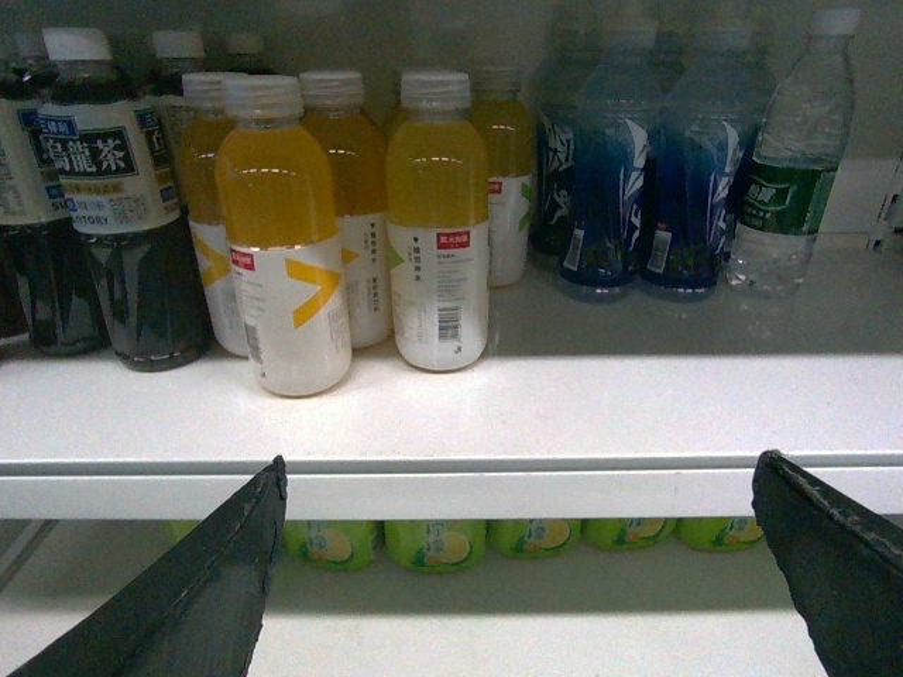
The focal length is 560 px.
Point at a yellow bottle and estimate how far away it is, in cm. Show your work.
Location: (353, 144)
Opposite edges: (329, 71), (388, 334)
Size in the image = √((388 - 329)² + (334 - 71)²) = 270 px
Actual size ≈ 17.6 cm
Depth = focal length · actual size / size in the image = 560 · 17.6 / 270 = 36.5 cm
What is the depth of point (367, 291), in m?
0.38
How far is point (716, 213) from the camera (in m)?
0.46
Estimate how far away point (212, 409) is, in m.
0.35
